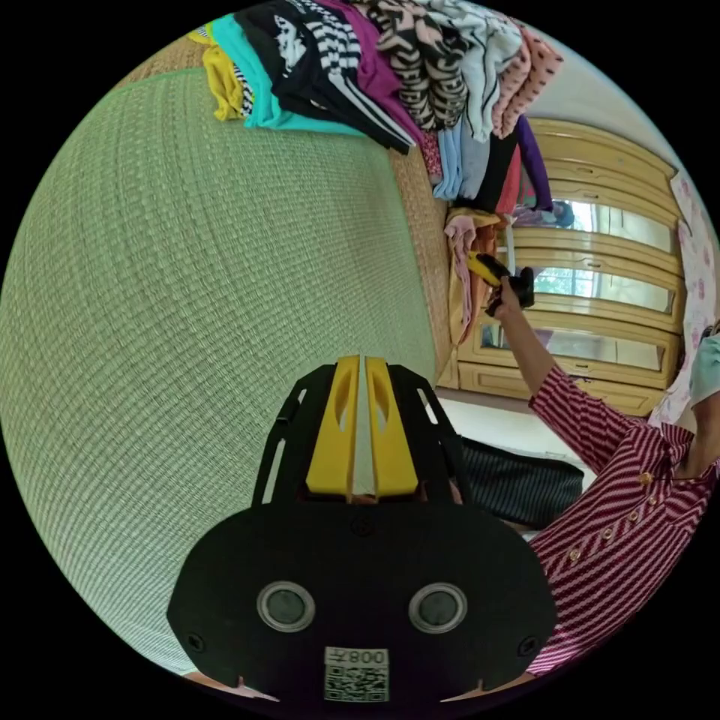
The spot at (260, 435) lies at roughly 0.183 m from the camera.
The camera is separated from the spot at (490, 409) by 1.443 m.
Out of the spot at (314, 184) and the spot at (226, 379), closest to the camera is the spot at (226, 379).
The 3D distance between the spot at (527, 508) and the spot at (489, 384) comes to 0.968 m.
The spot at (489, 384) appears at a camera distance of 1.407 m.
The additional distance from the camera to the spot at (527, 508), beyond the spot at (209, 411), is 0.448 m.
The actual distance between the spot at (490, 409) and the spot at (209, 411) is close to 1.728 m.
